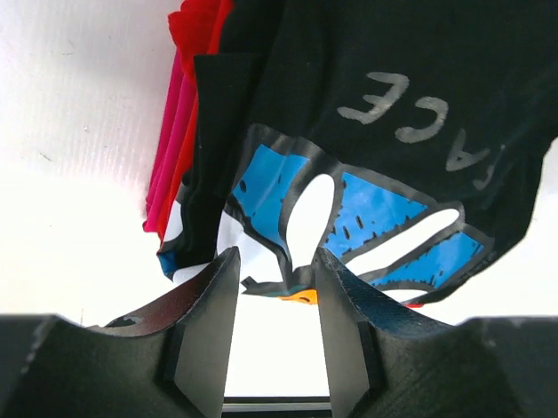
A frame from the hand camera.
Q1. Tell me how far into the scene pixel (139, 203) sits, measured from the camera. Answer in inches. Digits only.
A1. 9.1

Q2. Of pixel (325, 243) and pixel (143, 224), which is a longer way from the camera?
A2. pixel (143, 224)

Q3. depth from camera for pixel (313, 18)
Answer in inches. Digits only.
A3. 4.9

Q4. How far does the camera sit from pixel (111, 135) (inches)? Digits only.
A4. 8.1

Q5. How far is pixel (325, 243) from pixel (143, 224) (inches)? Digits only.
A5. 4.9

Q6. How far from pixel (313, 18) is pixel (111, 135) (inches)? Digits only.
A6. 5.5

